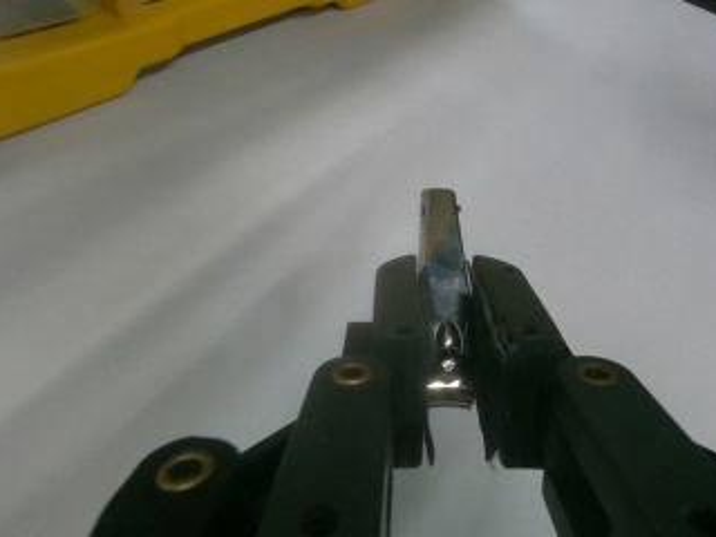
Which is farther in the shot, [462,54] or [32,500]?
[462,54]

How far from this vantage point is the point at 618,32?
1.131ft

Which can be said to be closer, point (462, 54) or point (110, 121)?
point (110, 121)

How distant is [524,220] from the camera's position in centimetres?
20.1

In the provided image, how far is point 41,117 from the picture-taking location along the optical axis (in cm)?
18.4

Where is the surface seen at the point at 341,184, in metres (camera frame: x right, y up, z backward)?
(-0.006, 0.033, -0.195)

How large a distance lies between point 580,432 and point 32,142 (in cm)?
19.9

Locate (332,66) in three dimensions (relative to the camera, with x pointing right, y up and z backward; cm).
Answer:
(-1.2, 10.2, -24.6)

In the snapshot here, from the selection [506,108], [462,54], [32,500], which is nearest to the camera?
[32,500]

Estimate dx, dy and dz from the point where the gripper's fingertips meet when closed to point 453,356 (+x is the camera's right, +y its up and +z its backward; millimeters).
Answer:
(-1, -8, 25)

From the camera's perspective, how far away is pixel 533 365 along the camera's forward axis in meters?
0.073

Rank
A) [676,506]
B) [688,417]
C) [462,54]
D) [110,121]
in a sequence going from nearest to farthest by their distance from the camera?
[676,506]
[688,417]
[110,121]
[462,54]

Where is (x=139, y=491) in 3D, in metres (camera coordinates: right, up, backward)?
(-0.025, -0.026, -0.057)

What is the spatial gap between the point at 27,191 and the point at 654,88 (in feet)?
1.120

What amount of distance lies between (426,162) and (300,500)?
0.591 ft

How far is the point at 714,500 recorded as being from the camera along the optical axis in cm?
4.7

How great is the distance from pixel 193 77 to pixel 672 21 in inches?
15.16

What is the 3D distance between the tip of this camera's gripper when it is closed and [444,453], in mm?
51

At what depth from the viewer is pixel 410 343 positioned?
7.6cm

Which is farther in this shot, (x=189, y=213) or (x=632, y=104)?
(x=632, y=104)

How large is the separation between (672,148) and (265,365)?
0.254 meters

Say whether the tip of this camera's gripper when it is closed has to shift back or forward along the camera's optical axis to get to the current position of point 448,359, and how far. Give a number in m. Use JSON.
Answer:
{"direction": "back", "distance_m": 0.025}

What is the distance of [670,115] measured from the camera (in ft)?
0.929

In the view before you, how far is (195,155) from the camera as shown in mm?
191

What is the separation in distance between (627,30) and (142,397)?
0.401m

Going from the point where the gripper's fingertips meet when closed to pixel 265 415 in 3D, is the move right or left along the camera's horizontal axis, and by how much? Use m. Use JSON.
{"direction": "left", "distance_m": 0.044}

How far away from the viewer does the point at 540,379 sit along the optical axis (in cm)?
7.3
